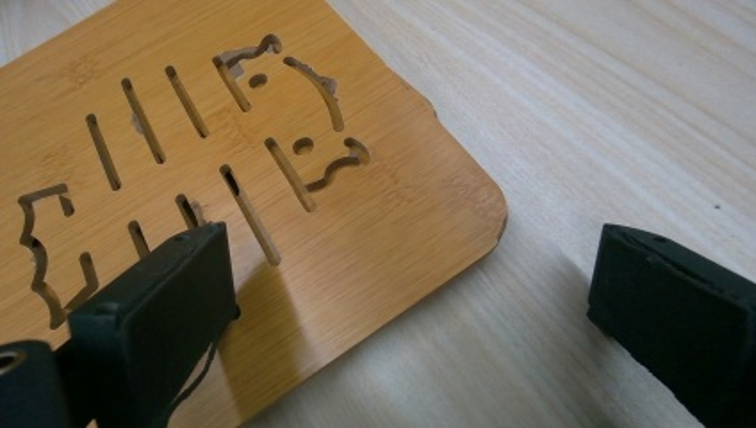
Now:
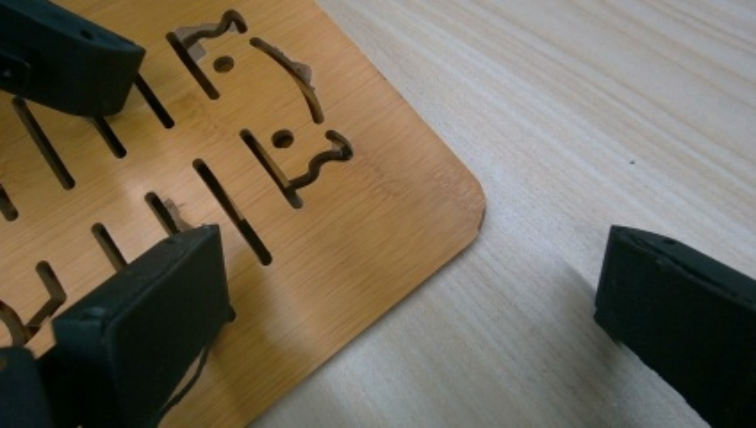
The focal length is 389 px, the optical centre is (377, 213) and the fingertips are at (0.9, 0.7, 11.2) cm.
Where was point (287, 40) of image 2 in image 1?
[317, 57]
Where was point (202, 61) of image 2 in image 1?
[240, 79]
